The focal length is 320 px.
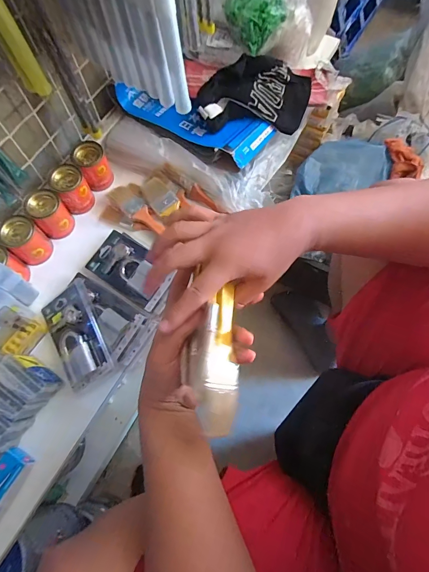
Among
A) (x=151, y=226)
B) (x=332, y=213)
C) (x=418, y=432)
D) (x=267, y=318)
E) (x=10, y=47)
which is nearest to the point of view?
(x=418, y=432)

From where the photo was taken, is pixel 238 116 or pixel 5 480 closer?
pixel 5 480

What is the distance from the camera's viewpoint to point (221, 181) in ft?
1.78

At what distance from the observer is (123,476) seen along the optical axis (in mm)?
742

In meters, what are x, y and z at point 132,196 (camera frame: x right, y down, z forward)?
(-0.142, -0.154, 0.556)

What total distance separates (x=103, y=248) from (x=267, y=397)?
526mm

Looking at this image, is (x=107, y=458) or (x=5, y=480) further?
(x=107, y=458)

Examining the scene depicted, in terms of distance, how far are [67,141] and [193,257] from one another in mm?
435

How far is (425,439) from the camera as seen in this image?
0.887 ft

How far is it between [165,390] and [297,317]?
582 millimetres

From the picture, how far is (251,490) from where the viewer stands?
0.40m

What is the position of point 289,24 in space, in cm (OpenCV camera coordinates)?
(13.0, -45.1, 55.5)

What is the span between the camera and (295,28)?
0.56 metres

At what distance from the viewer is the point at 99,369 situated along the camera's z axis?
44.2 cm

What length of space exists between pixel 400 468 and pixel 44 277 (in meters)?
0.54

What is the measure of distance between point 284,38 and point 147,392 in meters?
0.63

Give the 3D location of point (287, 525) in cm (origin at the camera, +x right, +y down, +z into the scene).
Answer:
(8.3, 27.2, 36.5)

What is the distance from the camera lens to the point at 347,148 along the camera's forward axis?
0.74m

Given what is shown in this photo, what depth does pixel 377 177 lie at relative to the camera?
70.2 cm

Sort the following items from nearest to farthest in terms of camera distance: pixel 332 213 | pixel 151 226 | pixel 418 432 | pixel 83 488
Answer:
pixel 418 432 < pixel 332 213 < pixel 151 226 < pixel 83 488

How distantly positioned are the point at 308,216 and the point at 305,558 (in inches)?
13.76

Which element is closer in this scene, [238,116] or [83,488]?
[238,116]

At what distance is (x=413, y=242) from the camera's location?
367 millimetres
